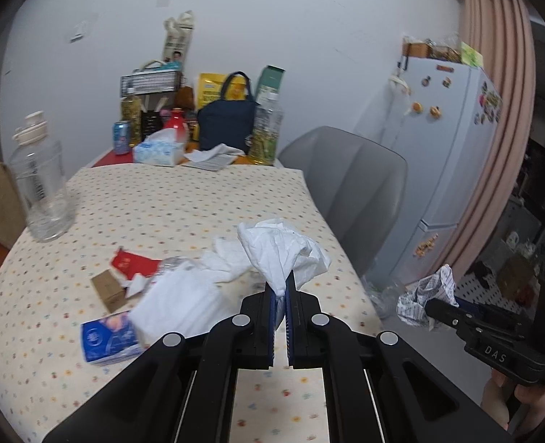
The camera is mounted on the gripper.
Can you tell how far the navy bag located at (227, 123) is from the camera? 67.0 centimeters
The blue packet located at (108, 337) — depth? 16.3 centimeters
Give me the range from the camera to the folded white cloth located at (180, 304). 19.7 centimeters
